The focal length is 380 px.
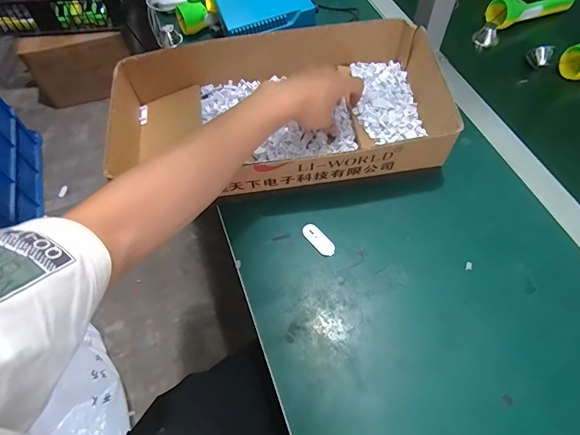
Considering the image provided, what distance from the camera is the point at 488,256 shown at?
45.8 cm

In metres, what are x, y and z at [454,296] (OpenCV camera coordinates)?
(0.189, 0.091, 0.437)

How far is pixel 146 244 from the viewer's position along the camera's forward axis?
348mm

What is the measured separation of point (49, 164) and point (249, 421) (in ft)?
4.989

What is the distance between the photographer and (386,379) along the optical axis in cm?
39.4

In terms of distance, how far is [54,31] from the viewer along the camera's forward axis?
1.495 m

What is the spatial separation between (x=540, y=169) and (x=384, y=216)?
236mm

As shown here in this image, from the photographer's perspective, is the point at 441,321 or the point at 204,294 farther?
the point at 204,294

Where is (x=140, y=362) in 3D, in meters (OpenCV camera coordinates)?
(-0.443, 0.427, 1.125)

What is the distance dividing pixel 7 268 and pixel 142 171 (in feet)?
0.465

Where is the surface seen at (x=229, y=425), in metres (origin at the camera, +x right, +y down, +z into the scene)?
(-0.088, 0.304, 0.556)

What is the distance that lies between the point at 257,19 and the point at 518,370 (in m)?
0.578

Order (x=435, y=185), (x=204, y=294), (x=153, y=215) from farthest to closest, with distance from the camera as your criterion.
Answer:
1. (x=204, y=294)
2. (x=435, y=185)
3. (x=153, y=215)

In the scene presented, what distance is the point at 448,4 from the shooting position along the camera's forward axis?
58.1 centimetres

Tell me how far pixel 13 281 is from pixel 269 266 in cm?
27.6

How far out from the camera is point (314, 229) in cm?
48.3

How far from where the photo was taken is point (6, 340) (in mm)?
204

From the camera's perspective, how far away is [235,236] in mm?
481

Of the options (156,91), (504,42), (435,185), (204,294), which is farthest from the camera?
(204,294)

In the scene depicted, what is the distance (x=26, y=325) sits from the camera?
217mm

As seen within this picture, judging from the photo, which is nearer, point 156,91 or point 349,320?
point 349,320

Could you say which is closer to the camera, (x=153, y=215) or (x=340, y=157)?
(x=153, y=215)

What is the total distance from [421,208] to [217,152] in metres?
0.275
